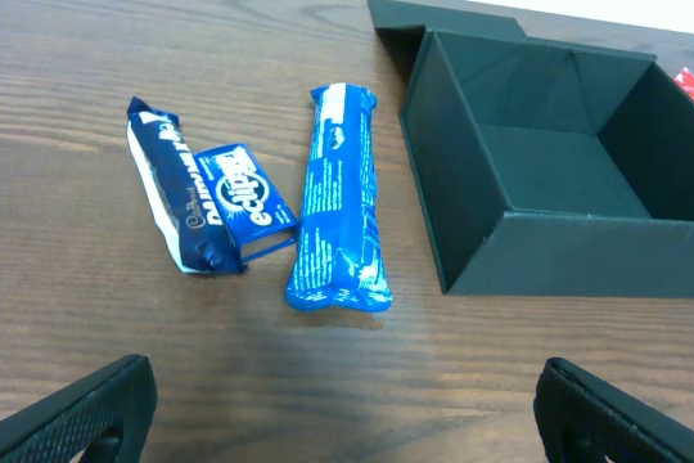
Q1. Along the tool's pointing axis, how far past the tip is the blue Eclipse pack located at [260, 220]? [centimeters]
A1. About 15.0 cm along the axis.

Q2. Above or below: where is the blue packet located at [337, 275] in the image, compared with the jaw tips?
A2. The blue packet located at [337, 275] appears above the jaw tips in the image.

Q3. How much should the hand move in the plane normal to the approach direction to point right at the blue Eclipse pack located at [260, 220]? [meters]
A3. It's 0.047 m left and 0.029 m down.

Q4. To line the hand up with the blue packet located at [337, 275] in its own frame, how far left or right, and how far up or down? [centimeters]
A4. Shift 0.2 cm left and 4.6 cm down.

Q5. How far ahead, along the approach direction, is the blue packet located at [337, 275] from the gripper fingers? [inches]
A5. Roughly 4.6 in ahead of the tips.

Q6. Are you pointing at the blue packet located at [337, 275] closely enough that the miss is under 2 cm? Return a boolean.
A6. false

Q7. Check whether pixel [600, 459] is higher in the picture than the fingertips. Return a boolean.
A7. False.

